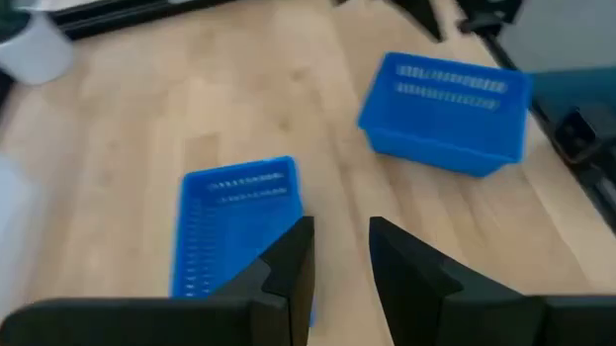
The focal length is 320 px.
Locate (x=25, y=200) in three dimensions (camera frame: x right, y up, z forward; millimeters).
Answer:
(-324, -31, 368)

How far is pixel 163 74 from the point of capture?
490 millimetres

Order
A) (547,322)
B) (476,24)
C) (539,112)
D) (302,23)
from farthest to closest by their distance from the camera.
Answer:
1. (302,23)
2. (476,24)
3. (539,112)
4. (547,322)

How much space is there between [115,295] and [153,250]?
56 mm

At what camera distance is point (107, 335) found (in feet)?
0.12

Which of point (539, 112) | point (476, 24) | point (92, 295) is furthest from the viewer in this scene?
point (476, 24)

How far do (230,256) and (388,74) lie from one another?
268 mm

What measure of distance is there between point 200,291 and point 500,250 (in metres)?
0.28

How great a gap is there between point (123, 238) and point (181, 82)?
9.37 inches

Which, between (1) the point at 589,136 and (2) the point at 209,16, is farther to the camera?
(2) the point at 209,16

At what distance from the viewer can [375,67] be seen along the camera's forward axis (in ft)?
1.42

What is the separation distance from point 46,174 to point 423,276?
0.52m

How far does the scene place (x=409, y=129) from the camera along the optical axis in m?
0.37

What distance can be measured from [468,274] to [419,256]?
0.01 metres

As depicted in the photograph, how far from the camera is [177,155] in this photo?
0.41 meters

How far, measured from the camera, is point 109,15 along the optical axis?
1.853 feet

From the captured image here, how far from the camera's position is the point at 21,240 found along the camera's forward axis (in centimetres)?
35.3

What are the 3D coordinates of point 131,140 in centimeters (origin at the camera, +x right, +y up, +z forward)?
(-23.8, 4.3, 43.3)

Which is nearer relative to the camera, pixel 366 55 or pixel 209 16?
pixel 366 55

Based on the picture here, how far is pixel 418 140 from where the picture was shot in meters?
0.30

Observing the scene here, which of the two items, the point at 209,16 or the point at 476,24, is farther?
the point at 209,16

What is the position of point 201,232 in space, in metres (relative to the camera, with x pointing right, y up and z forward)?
(-0.104, -0.059, 0.314)

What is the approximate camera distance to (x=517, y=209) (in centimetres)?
31.0
